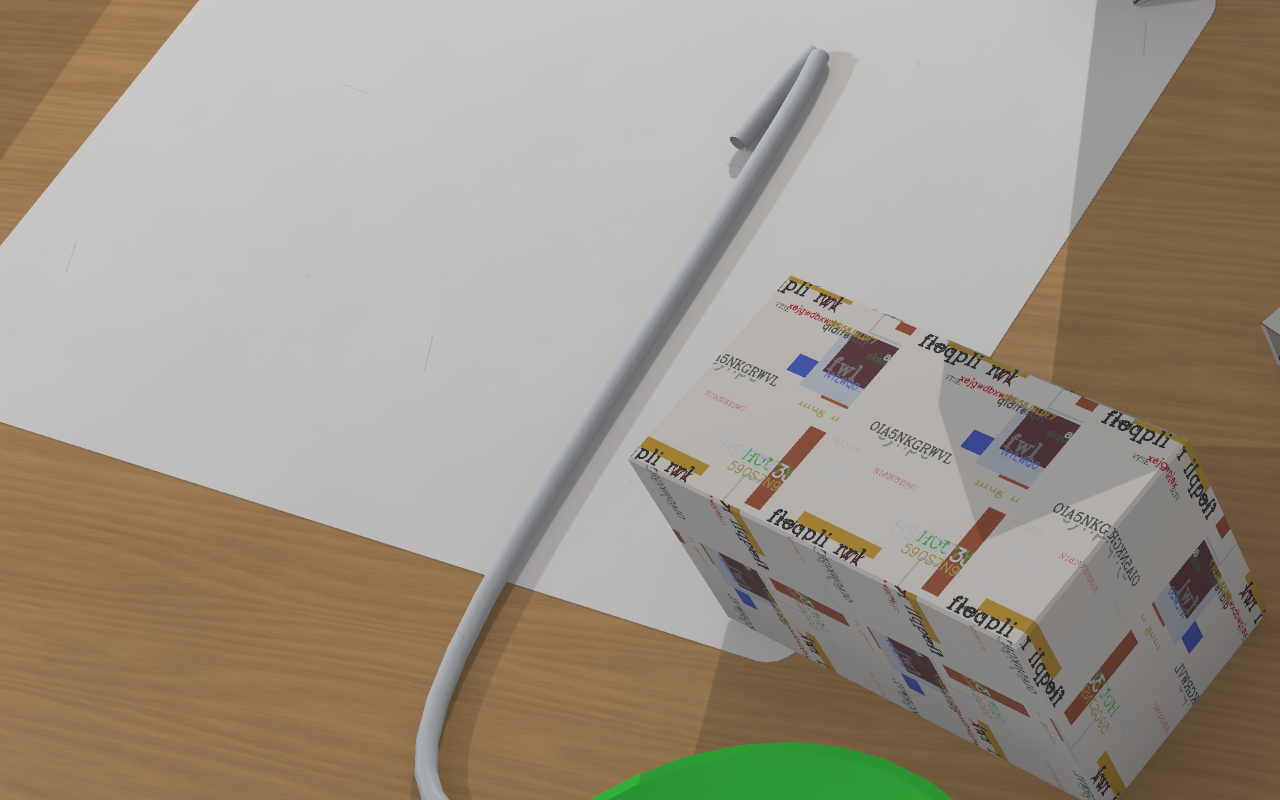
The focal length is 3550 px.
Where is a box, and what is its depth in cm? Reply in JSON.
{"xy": [955, 535], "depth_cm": 82.4}
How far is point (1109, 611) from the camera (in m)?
0.815
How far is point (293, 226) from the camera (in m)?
1.109
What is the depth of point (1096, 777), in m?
0.833
